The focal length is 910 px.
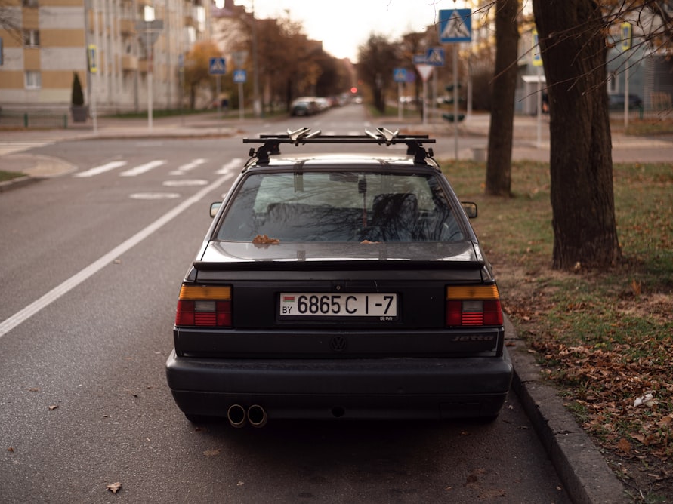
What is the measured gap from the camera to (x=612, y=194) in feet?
27.6

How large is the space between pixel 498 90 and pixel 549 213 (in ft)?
9.09

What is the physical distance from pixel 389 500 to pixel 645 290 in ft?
13.8

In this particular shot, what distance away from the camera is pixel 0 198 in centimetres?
1677

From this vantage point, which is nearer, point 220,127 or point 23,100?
point 220,127

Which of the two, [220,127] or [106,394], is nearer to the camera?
[106,394]

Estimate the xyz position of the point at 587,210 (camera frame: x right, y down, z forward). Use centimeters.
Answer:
(229, -38, 833)

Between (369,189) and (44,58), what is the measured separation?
62.8 m

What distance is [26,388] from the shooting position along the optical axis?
5.74 metres

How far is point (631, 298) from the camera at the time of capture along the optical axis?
24.1 feet

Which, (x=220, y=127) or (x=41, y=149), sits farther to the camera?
(x=220, y=127)

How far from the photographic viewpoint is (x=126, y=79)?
77.2m

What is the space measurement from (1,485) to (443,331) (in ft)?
7.18

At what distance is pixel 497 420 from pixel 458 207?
125 centimetres

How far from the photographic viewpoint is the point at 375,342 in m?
4.31

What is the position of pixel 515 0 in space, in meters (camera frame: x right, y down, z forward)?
(1.77, -2.49, 8.99)

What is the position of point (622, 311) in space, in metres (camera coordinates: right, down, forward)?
(2.17, 0.46, 6.92)

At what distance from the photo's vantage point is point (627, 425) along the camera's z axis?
182 inches

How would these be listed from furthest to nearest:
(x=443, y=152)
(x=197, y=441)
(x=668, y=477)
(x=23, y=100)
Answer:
(x=23, y=100)
(x=443, y=152)
(x=197, y=441)
(x=668, y=477)

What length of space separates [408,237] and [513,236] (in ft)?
21.1

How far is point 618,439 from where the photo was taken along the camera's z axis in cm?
446

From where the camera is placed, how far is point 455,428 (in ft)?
16.8

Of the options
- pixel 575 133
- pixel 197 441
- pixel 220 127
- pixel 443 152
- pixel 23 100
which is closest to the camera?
pixel 197 441
